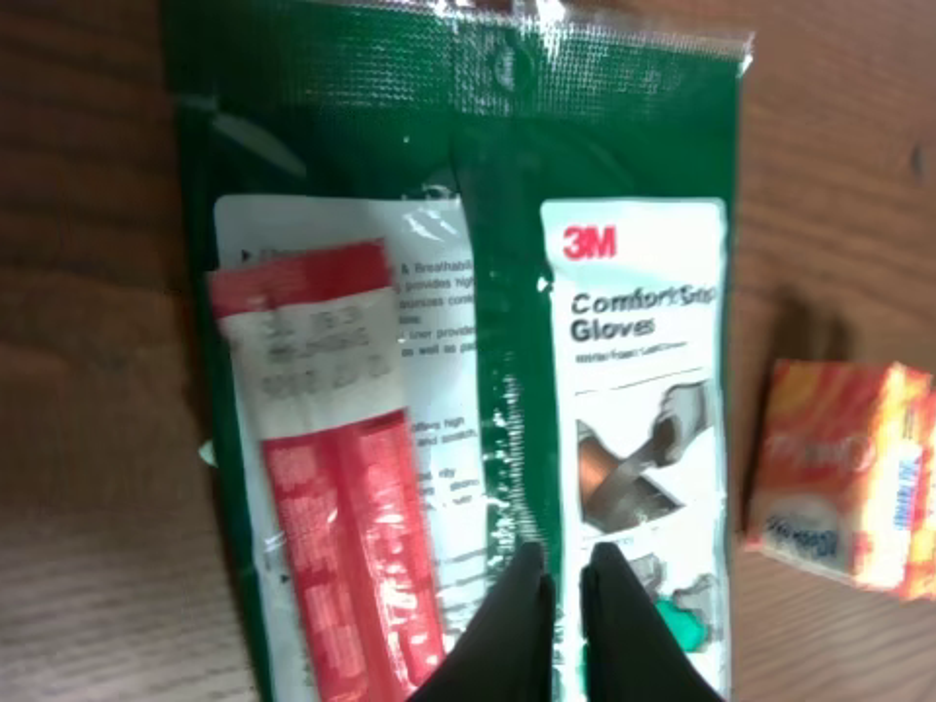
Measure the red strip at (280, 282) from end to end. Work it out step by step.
Physical span ≈ 3.2 cm
Opposite edges: (210, 294), (387, 264)
Apparent span = sqrt((387 - 210)^2 + (294 - 264)^2) = 180 px
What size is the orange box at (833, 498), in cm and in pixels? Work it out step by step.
Physical span ≈ 7.1 cm
Opposite edges: (823, 574), (853, 366)
Apparent span = sqrt((853 - 823)^2 + (574 - 366)^2) = 210 px
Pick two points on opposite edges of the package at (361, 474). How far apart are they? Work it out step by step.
Physical span ≈ 2.6 cm
Opposite edges: (274, 493), (414, 464)
Apparent span = sqrt((414 - 274)^2 + (493 - 464)^2) = 143 px
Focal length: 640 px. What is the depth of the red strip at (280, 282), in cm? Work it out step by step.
Depth = focal length * physical span / apparent span = 640 * 3.2 / 180 = 11.4 cm
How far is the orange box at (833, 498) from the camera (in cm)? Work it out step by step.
Depth = focal length * physical span / apparent span = 640 * 7.1 / 210 = 21.6 cm
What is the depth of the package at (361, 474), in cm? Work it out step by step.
Depth = focal length * physical span / apparent span = 640 * 2.6 / 143 = 11.6 cm
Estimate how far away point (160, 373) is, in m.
0.141
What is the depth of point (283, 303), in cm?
11.7
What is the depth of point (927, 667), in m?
0.319
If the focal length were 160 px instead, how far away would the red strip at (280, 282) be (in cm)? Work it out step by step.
Depth = focal length * physical span / apparent span = 160 * 3.2 / 180 = 2.8 cm
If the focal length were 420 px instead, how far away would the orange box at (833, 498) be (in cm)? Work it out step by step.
Depth = focal length * physical span / apparent span = 420 * 7.1 / 210 = 14.2 cm
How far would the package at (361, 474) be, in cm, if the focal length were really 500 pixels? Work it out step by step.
Depth = focal length * physical span / apparent span = 500 * 2.6 / 143 = 9.1 cm
